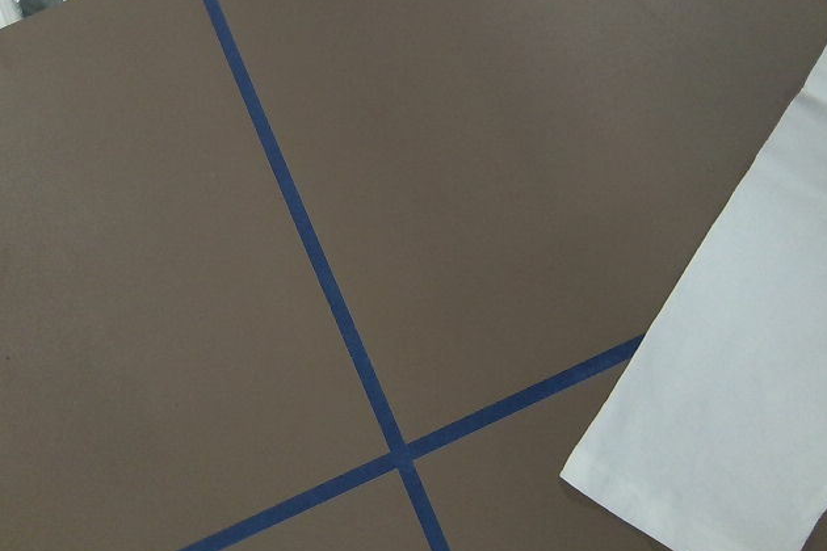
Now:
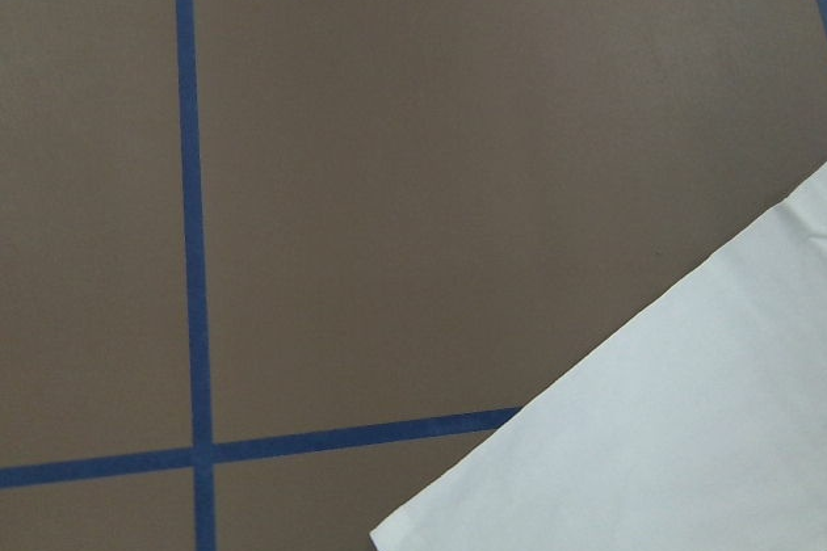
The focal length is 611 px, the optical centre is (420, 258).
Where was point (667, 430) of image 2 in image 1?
[774, 312]
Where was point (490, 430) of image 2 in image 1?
[625, 361]
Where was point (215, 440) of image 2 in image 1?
[407, 440]
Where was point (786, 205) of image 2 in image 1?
[805, 93]
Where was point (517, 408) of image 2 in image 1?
[641, 335]
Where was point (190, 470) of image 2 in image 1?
[396, 472]
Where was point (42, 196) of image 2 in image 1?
[200, 294]
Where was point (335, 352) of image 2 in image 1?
[476, 339]
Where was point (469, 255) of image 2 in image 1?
[555, 224]
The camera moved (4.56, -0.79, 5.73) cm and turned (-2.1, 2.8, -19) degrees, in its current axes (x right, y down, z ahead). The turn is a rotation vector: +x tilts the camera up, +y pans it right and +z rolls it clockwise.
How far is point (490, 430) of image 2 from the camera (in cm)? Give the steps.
Same point in image 1: (625, 361)
Lens distortion: small
With the camera's turn undone = (625, 361) rotated by (2.1, -2.8, 19) degrees = (552, 392)
Parallax in x = 552 - 490 = 62 px
Pixels from centre = 552 - 420 = 132 px
Depth = (focal length * move right - pixels from centre * move ahead) / parallax = (611 * 4.56 - 132 * 5.73) / 62 = (2786.16 - 756.36) / 62 = 2029.8 / 62 = 32.7 cm
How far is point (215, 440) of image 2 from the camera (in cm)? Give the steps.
Same point in image 1: (407, 440)
Lens distortion: small
With the camera's turn undone = (407, 440) rotated by (2.1, -2.8, 19) degrees = (323, 398)
Parallax in x = 323 - 215 = 108 px
Pixels from centre = 323 - 420 = -97 px
Depth = (focal length * move right - pixels from centre * move ahead) / parallax = (611 * 4.56 - (-97) * 5.73) / 108 = (2786.16 - (-555.81)) / 108 = 3341.97 / 108 = 30.9 cm
